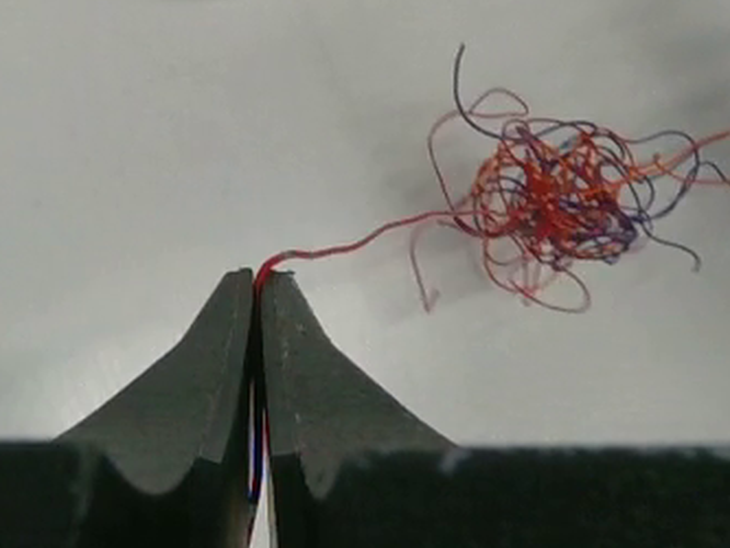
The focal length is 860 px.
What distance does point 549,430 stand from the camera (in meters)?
0.520

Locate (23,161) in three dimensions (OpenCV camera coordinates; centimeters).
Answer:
(-17.9, -5.7, 42.0)

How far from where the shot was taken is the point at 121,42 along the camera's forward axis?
454 mm

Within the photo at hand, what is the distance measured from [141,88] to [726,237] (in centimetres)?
40.0

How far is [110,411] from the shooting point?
0.277 feet

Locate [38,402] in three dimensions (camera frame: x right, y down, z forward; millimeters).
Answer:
(-160, 63, 404)

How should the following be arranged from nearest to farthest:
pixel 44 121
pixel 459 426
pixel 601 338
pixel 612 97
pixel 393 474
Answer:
pixel 393 474, pixel 44 121, pixel 459 426, pixel 601 338, pixel 612 97

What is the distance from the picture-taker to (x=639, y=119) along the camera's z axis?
0.596m

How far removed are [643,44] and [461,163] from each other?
0.184 meters

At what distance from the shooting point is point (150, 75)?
457 millimetres

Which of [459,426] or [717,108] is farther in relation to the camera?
[717,108]

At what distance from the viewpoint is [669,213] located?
589 millimetres

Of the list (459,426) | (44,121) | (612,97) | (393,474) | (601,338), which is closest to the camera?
(393,474)

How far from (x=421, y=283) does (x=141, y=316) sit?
6.40 inches

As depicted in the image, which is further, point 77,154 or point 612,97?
point 612,97

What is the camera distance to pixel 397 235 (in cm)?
50.2

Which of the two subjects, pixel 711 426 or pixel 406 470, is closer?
pixel 406 470

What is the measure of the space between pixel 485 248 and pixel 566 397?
0.099 meters

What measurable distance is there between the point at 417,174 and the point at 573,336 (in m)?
0.136

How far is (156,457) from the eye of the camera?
7.2cm

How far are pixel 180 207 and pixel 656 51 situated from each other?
36.5cm

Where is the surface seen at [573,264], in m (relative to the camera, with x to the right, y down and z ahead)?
(0.123, -0.006, 0.549)

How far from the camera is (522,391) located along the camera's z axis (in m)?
0.518
